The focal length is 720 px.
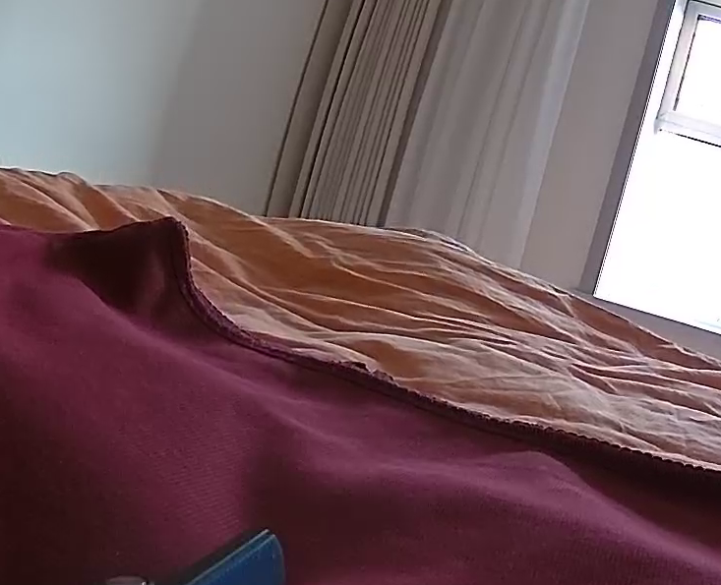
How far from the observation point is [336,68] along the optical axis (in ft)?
9.985

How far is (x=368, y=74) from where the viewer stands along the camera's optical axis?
2993 millimetres

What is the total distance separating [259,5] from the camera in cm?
267.0

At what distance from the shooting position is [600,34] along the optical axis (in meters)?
2.695

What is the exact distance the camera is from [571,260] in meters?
2.730

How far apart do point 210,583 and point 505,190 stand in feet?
9.040

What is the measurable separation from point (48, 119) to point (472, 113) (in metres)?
1.614

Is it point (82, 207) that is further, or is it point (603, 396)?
point (82, 207)

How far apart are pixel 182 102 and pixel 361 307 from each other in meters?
2.121

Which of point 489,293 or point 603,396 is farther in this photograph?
point 489,293

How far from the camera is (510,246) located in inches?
108.05

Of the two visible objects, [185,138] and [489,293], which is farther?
[185,138]

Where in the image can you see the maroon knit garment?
(312,472)

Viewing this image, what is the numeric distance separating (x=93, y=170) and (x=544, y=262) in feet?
5.544

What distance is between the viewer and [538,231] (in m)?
2.782

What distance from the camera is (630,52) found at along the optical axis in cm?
265.4

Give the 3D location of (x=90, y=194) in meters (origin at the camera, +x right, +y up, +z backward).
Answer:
(-0.261, 0.096, -0.664)

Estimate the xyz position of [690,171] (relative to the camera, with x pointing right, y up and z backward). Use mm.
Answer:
(1405, 551, -2910)
